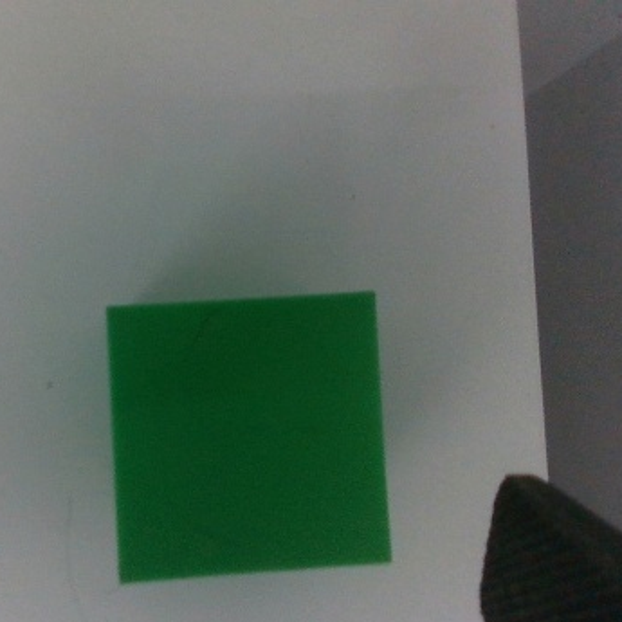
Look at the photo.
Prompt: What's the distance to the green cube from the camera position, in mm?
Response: 137

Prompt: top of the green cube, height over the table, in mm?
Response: 62

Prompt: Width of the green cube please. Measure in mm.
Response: 46

